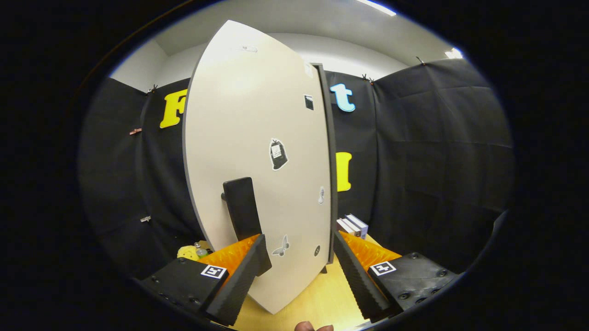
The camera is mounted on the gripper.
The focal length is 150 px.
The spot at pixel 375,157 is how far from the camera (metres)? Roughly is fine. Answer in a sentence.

Measured from the camera, the spot at pixel 375,157 is 1.08 m away.

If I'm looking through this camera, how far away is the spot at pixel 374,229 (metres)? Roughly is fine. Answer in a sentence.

Seen from the camera, the spot at pixel 374,229 lies at a depth of 1.13 m.

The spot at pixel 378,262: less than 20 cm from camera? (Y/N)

Y

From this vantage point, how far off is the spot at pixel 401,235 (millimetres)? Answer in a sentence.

In camera coordinates, the spot at pixel 401,235 has a depth of 873 mm.

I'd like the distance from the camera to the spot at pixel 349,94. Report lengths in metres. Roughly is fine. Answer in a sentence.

Relative to the camera, the spot at pixel 349,94 sits at a depth of 0.96 m.

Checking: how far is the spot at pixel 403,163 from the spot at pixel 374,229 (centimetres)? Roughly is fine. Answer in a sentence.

A straight line from the spot at pixel 403,163 to the spot at pixel 374,229 would be 71 cm long.

